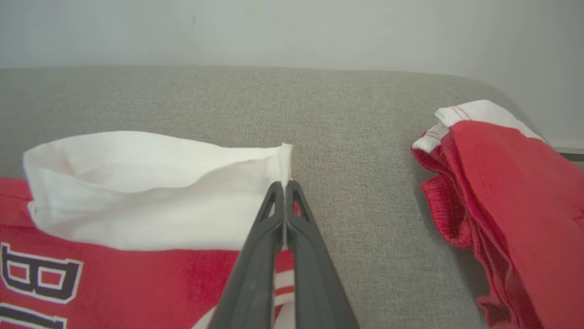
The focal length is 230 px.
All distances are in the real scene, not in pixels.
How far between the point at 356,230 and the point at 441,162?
0.275 feet

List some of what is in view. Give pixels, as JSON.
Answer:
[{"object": "sleeve", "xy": [136, 192]}]

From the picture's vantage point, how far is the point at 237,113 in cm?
24.1

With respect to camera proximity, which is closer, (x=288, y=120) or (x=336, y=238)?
(x=336, y=238)

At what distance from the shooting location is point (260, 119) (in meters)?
0.234

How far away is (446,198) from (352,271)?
0.288 ft

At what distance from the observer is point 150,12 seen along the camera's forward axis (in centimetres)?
40.6

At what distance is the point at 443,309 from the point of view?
0.461 ft

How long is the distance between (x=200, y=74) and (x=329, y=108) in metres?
0.184

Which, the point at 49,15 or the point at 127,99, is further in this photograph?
the point at 49,15

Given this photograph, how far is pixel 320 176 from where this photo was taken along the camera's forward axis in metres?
0.193

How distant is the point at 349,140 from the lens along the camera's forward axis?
0.218 meters

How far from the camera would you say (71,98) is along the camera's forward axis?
263mm

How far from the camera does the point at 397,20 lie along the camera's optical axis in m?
0.397

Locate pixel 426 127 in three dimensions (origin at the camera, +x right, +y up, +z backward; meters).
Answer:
(0.143, 0.058, -0.238)

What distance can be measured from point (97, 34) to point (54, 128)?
0.351 m

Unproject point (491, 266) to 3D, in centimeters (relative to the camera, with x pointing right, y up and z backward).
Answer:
(11.7, -5.0, -12.7)
